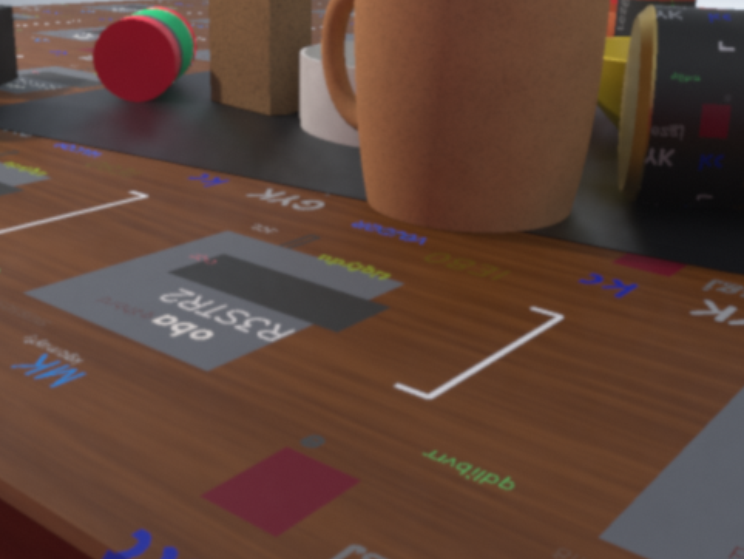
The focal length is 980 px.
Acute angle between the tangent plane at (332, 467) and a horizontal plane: 0°
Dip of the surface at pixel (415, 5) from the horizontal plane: 89°
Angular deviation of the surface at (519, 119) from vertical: 4°
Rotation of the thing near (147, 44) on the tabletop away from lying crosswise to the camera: 89°
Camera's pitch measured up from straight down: 69°
